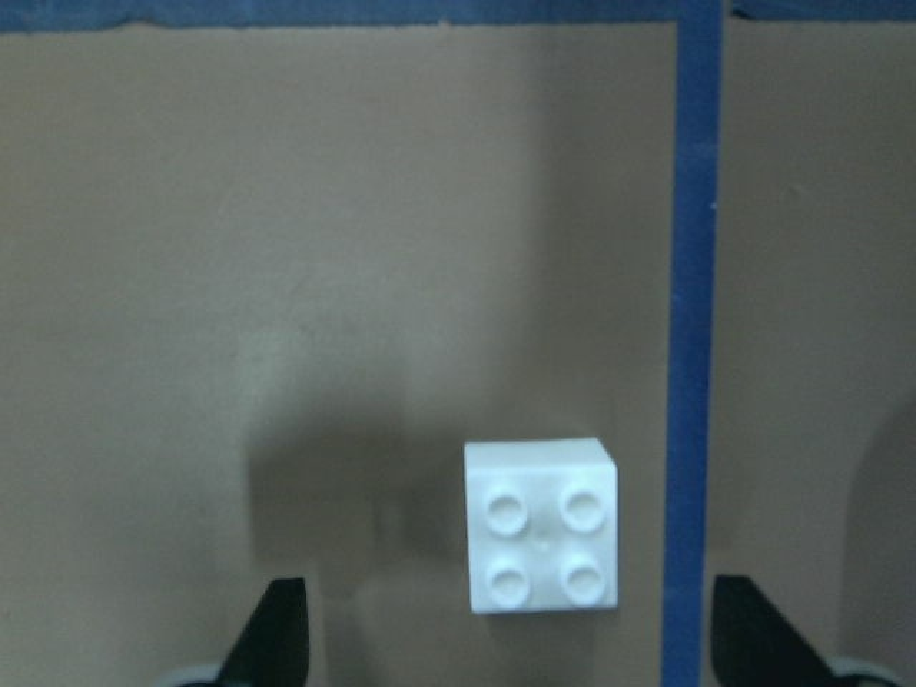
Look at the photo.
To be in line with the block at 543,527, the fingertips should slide 0.6 centimeters to the right.
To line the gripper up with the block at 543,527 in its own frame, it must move 1.8 centimeters up.
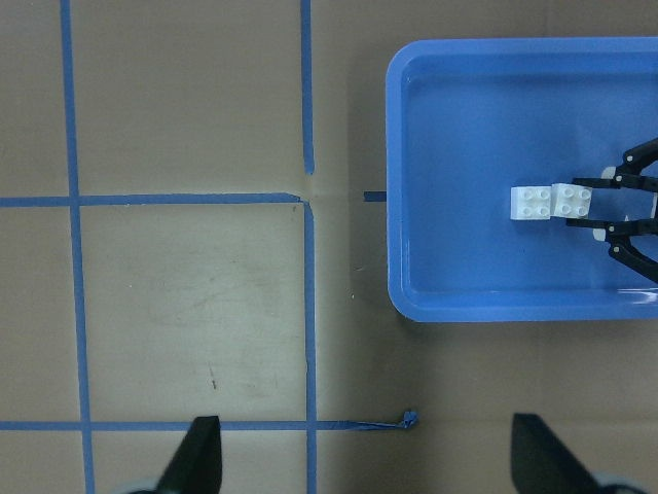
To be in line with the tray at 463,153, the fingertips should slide 11.7 centimeters to the right.
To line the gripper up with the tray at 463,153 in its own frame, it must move 11.6 centimeters up.
